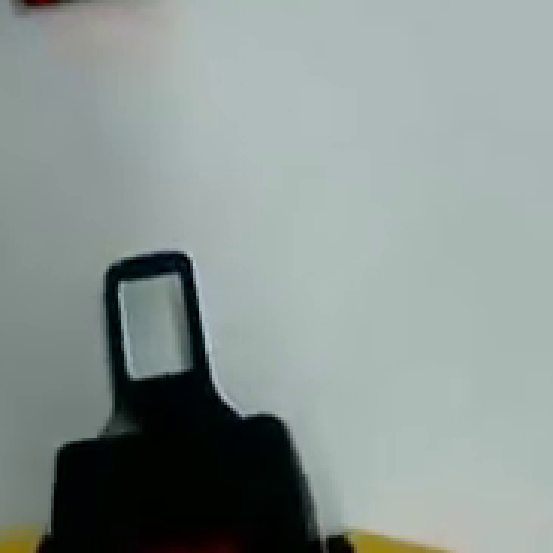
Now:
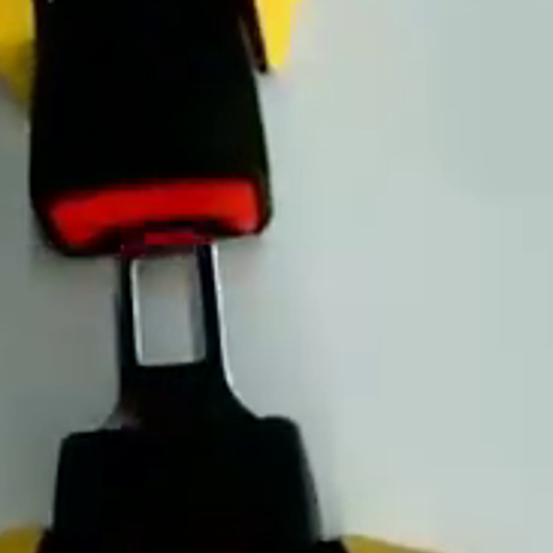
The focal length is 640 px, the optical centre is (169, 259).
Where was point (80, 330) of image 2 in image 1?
[56, 57]
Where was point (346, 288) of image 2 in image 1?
[243, 10]
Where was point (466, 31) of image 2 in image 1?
out of view
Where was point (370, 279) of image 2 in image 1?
[260, 4]
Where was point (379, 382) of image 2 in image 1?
[275, 55]
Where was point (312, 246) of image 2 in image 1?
out of view
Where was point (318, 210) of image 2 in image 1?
out of view
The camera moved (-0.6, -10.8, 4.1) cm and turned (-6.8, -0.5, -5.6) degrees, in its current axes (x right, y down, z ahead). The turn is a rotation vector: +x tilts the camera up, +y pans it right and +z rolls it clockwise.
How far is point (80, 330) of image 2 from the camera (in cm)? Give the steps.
Same point in image 1: (56, 57)
Lens distortion: too large to triangulate
Depth by eye ~ 14.7 cm
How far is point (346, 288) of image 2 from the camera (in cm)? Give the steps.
Same point in image 1: (243, 10)
Lens distortion: too large to triangulate
Depth by eye ~ 14.5 cm
